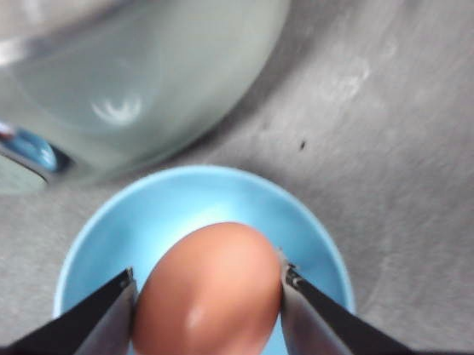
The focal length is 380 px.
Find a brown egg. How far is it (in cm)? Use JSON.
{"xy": [210, 298], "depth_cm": 10.7}
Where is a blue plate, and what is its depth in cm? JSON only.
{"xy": [170, 203], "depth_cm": 18.5}
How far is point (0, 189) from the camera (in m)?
0.16
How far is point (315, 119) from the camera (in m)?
0.23
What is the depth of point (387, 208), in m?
0.21
